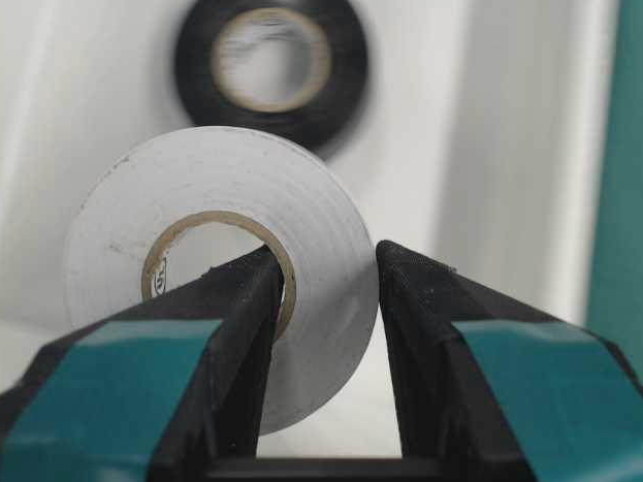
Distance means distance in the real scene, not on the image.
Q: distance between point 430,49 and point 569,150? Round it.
8 centimeters
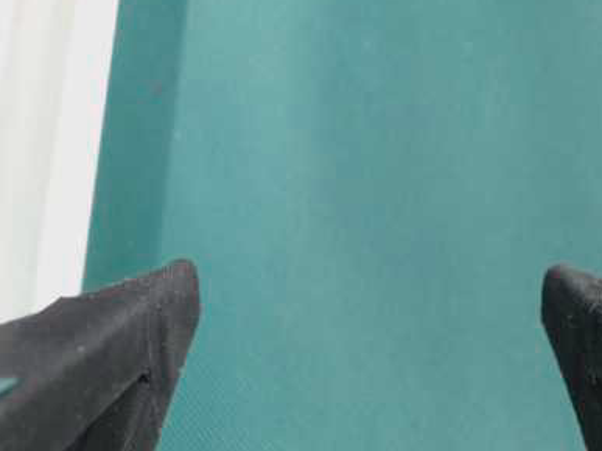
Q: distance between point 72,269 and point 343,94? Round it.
10 centimeters
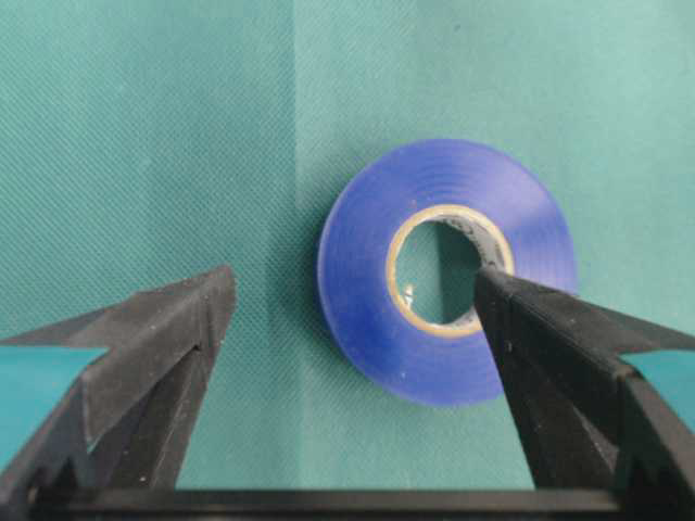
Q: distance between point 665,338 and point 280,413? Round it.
12 centimeters
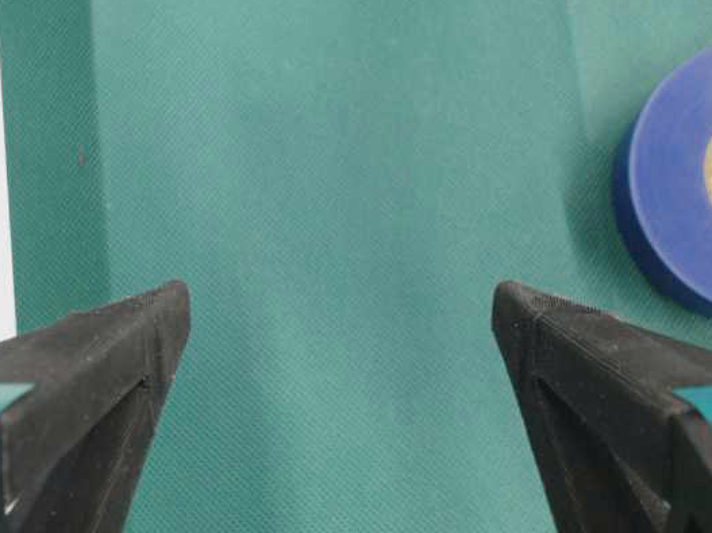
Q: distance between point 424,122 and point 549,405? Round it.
12 centimeters
